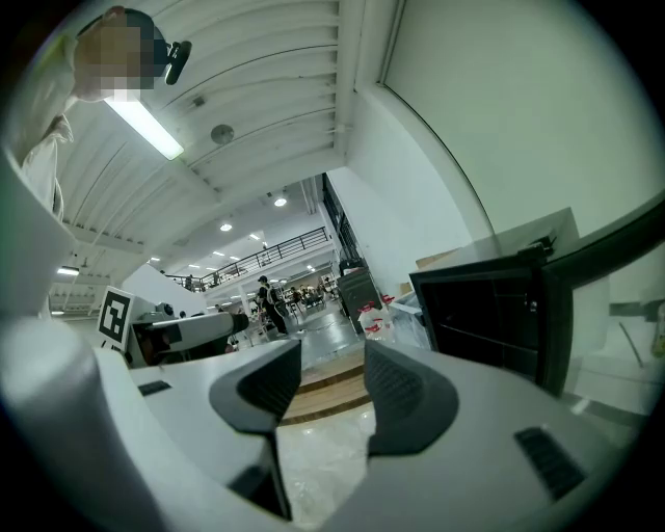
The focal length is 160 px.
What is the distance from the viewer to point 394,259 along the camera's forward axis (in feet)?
6.202

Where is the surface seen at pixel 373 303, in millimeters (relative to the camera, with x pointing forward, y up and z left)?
(1721, -479, -481)

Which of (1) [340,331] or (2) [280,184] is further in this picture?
(1) [340,331]

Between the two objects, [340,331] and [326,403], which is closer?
[326,403]

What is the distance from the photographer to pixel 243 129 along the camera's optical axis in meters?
1.219

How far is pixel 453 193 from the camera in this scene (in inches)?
30.45

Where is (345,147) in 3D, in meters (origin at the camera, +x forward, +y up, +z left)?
(1.862, 1.588, -0.192)

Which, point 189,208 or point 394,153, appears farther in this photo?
point 189,208

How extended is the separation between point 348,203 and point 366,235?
75.0cm

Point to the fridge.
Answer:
(489,317)

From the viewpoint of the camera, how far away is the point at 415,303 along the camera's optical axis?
3.624 feet

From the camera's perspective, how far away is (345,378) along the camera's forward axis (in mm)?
1388

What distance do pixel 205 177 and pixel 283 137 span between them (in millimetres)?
1111

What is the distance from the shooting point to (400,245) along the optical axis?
1630mm

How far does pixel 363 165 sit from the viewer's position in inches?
67.42

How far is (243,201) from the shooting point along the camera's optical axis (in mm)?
2028

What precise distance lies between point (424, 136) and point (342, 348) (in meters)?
2.312

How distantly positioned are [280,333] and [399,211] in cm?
363.0
